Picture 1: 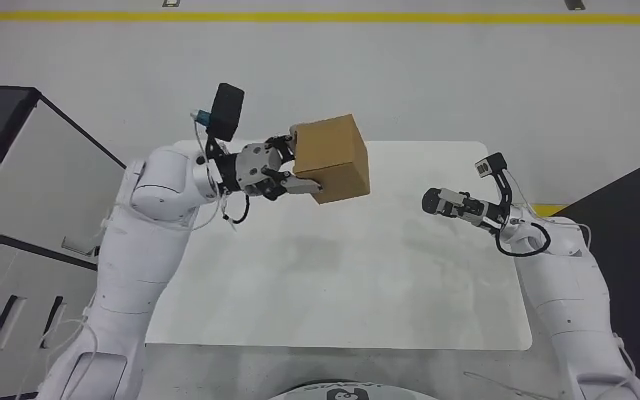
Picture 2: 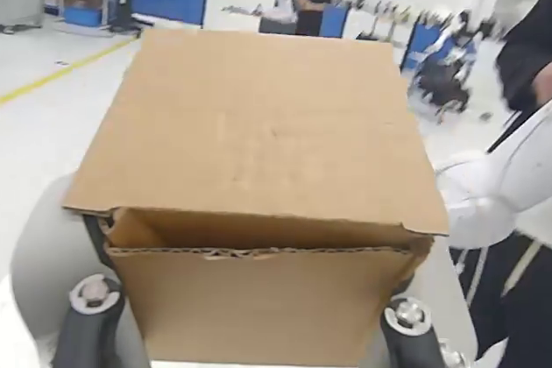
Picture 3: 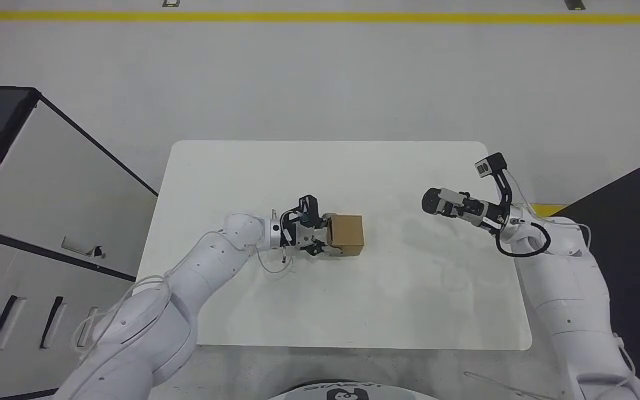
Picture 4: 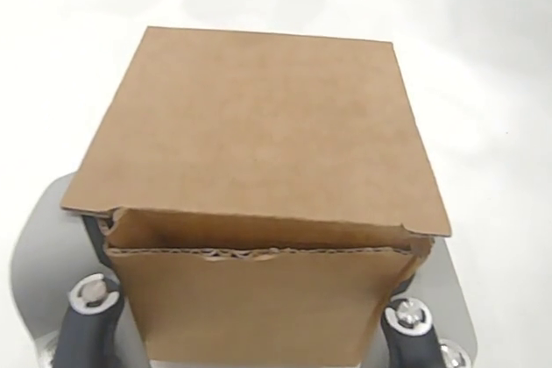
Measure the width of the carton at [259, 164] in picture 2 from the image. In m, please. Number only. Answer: 0.085
